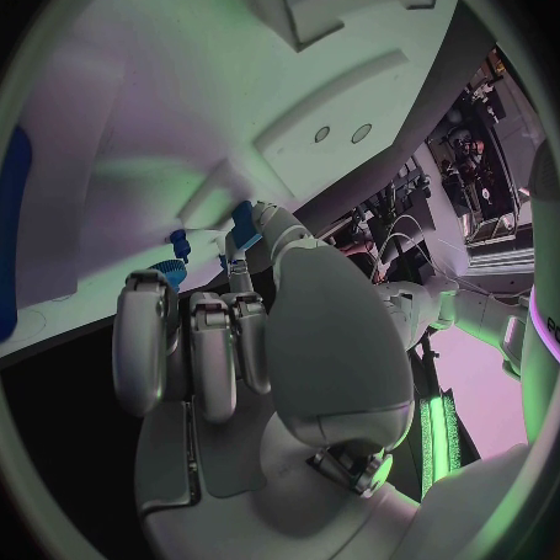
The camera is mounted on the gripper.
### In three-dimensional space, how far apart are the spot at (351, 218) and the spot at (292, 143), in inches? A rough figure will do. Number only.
58

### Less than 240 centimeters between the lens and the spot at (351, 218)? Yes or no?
yes

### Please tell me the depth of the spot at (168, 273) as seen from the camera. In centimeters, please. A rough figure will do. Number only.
14

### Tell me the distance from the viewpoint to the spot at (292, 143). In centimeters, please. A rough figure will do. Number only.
9

